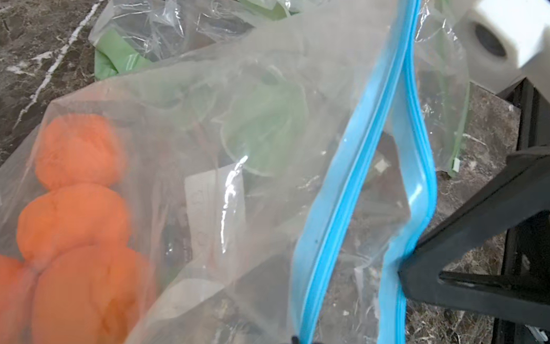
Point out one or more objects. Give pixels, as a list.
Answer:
- blue zip strip [351, 185]

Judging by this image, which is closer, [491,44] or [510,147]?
[491,44]

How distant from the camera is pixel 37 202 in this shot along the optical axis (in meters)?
0.276

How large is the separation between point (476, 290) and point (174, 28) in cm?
32.9

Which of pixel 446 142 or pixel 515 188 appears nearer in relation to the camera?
pixel 515 188

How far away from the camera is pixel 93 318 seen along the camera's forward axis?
251 mm

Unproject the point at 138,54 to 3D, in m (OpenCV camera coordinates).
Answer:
(-0.127, -0.104, 0.340)

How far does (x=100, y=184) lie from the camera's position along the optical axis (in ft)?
0.987

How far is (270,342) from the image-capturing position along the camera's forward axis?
29.3 centimetres

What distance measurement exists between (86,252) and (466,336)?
12.84 inches

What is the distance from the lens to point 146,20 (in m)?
0.345

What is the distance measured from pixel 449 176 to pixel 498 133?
4.20 inches

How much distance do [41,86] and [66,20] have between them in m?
0.091

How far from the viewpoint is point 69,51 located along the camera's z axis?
0.397m

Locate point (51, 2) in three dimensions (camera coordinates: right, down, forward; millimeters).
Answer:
(-259, -185, 425)

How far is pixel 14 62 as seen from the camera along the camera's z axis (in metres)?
0.382

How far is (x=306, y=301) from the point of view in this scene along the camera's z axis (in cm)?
9.2
